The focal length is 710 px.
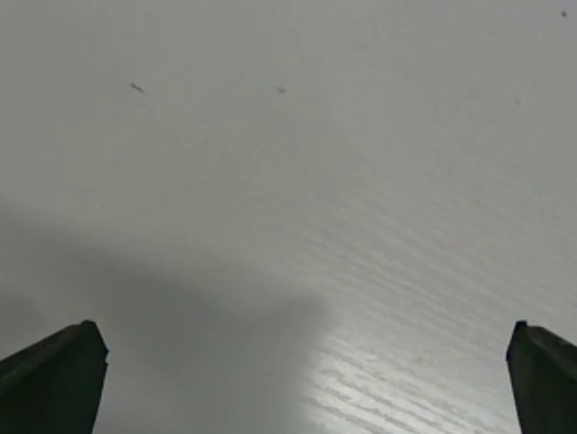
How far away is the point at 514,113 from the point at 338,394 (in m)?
0.113

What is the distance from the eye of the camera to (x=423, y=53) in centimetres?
23.7

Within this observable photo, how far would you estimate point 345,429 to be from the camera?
213 mm

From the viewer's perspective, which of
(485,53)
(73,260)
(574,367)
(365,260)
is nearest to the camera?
(574,367)

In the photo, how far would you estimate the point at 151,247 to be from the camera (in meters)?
0.207

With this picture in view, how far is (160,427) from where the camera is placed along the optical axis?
0.659 feet

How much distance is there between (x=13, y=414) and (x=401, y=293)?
13.7 cm

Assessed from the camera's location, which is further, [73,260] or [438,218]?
[438,218]

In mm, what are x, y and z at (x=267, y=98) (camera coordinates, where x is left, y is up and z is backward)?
(6, 36, -222)

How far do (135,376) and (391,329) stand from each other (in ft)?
0.258

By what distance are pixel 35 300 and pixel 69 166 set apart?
0.039 m

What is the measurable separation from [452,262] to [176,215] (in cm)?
8.9

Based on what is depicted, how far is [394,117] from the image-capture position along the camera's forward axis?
0.758 feet

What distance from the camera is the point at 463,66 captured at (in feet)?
0.786

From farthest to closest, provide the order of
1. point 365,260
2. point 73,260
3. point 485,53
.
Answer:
1. point 485,53
2. point 365,260
3. point 73,260

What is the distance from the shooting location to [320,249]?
21.9 cm

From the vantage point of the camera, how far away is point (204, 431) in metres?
0.203

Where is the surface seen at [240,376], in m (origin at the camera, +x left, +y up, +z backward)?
(0.014, -0.047, -0.208)

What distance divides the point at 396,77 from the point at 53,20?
105 millimetres

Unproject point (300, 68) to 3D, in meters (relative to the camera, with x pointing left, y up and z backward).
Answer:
(-0.004, 0.046, -0.225)

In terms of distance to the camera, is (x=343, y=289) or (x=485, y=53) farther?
(x=485, y=53)

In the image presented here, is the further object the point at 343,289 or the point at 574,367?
the point at 343,289

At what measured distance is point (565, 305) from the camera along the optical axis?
9.33 inches
